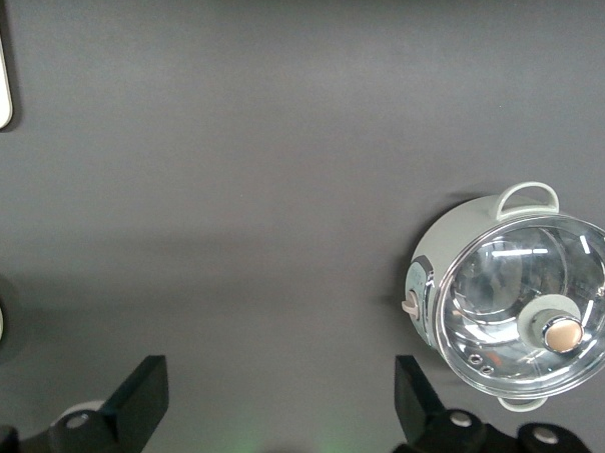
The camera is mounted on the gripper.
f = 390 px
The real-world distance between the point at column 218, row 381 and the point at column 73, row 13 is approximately 22.8 inches.
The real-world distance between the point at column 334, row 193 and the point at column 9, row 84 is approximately 18.6 inches.
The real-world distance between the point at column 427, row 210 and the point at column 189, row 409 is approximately 20.1 inches.
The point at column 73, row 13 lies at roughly 19.9 inches from the camera.
